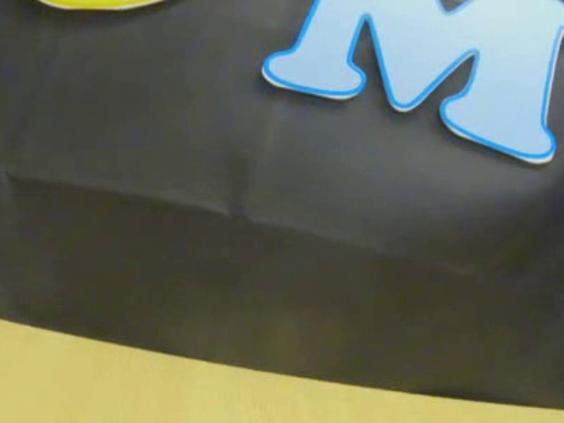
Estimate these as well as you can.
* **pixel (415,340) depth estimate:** 59.9 cm.
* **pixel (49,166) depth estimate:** 56.4 cm.
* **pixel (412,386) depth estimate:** 63.0 cm.
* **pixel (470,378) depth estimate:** 62.6 cm.
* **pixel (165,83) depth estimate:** 53.9 cm.
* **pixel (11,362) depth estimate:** 49.9 cm.
